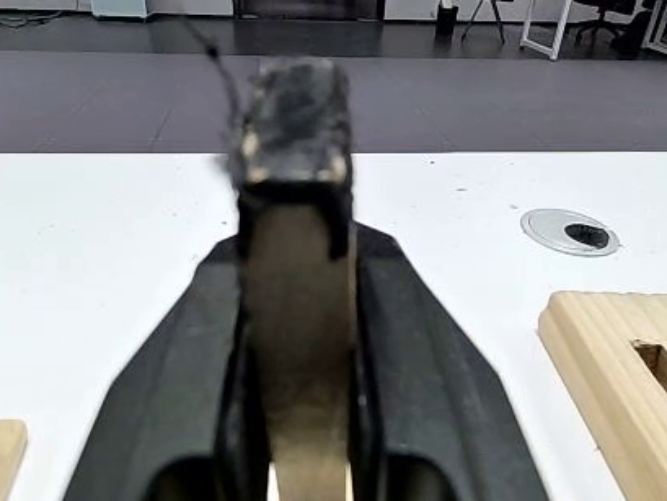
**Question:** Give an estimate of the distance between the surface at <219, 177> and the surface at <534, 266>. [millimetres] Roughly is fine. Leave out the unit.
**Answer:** 238

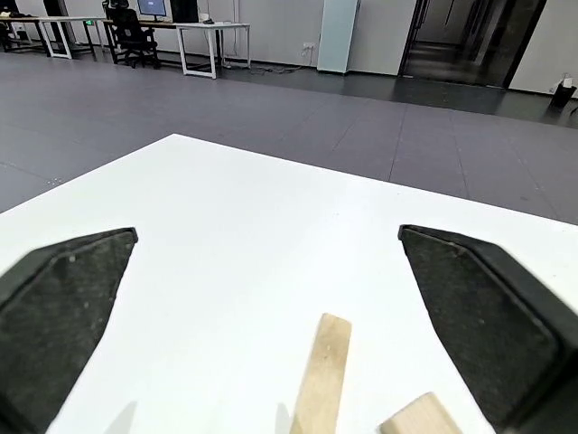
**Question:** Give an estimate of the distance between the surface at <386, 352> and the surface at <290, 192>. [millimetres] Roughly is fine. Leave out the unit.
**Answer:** 247

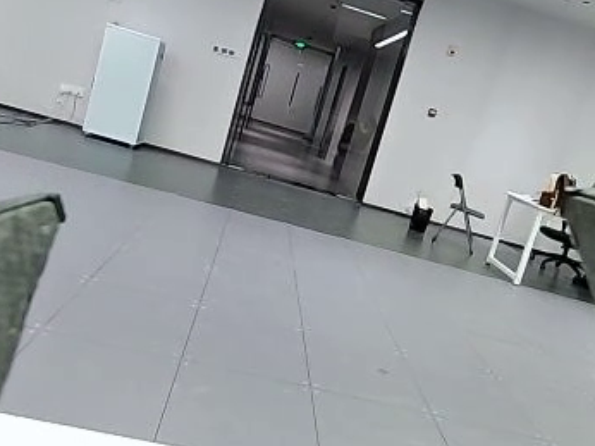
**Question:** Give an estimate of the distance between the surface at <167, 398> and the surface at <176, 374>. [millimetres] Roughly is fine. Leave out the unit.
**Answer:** 151

